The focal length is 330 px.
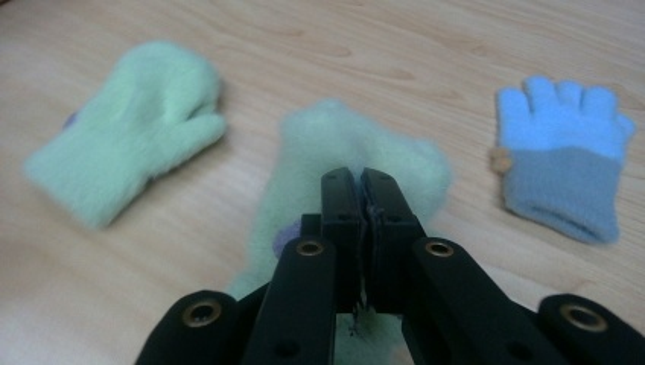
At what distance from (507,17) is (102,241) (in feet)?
1.140

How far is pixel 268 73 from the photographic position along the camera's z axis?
23.3cm

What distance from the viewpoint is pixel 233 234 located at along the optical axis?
0.173 m

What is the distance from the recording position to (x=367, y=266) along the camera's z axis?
81mm

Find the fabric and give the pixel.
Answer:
[338,142]

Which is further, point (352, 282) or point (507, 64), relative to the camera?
point (507, 64)

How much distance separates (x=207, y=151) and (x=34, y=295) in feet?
0.348

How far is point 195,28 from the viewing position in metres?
0.252

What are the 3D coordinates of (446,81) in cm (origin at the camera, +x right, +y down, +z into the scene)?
(9.1, -7.4, 24.2)

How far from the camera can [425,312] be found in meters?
0.067

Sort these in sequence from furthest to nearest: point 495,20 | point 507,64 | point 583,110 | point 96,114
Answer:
1. point 495,20
2. point 507,64
3. point 583,110
4. point 96,114

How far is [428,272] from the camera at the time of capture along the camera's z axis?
6.3 cm

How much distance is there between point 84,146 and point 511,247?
23.5 centimetres

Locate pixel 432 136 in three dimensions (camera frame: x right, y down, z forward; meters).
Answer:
(0.072, -0.030, 0.215)

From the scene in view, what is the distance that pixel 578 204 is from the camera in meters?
0.176

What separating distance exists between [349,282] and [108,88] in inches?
7.54

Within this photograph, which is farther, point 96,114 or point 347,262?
point 96,114

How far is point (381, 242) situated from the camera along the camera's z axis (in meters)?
0.075
